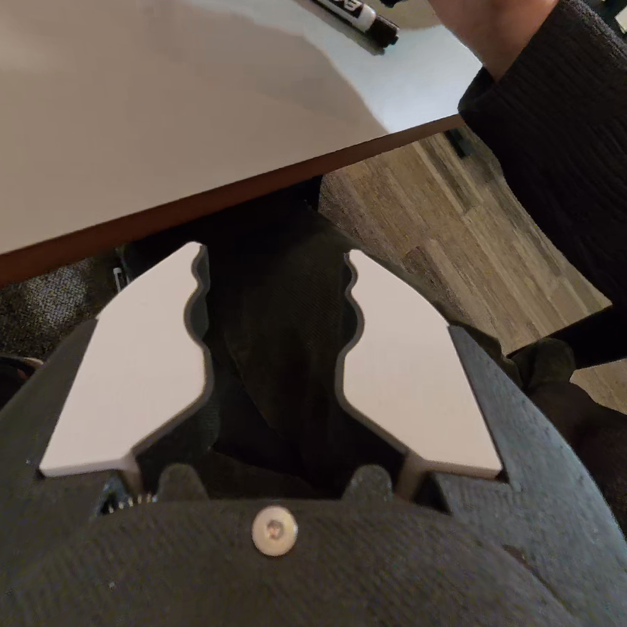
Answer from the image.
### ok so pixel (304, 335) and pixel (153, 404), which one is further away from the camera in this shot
pixel (304, 335)

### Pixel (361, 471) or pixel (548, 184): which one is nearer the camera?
pixel (361, 471)

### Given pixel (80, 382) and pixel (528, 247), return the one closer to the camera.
pixel (80, 382)

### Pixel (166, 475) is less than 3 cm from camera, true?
no

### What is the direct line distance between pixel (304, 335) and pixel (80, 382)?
21.0 cm

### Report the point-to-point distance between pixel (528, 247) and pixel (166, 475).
214.9 cm

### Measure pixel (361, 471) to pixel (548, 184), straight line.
25.2 cm

